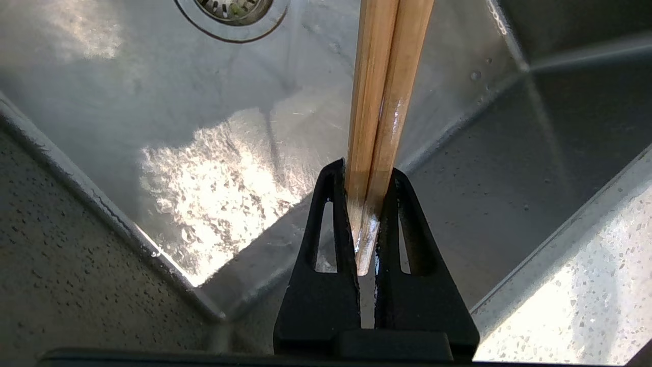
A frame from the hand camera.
Input: the camera and the surface at [623, 282] less than 10cm apart?
Output: no
Input: Which one's nearer, the surface at [157, 253] or the surface at [117, 298]?
Output: the surface at [117, 298]
Input: Are the camera and the steel near [214, 204] separated by more than 57cm?
Output: no
Input: Determine the distance from the surface at [229, 49] to the steel near [214, 204]. Round it.
Output: around 16cm
Input: Where along the depth axis is the surface at [210, 336], counting from the camera? Round it.
Output: around 33cm
Input: What's the depth to the surface at [229, 49]? Round it.
Output: around 33cm
